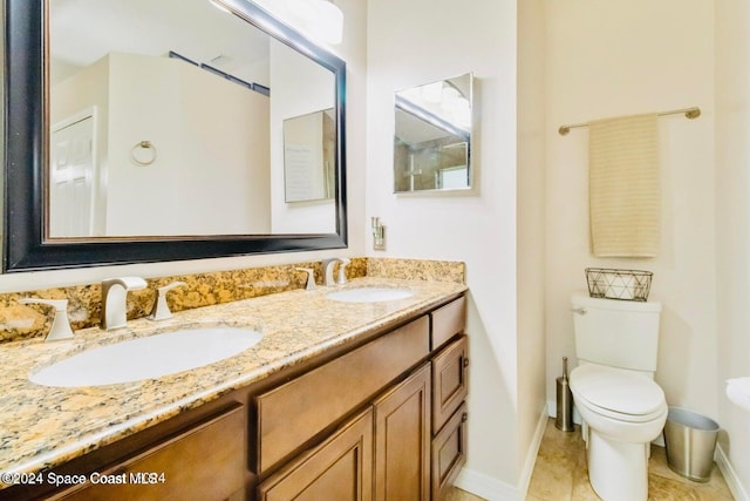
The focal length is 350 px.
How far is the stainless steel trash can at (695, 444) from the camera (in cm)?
158.9
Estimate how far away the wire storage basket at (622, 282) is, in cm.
186.7
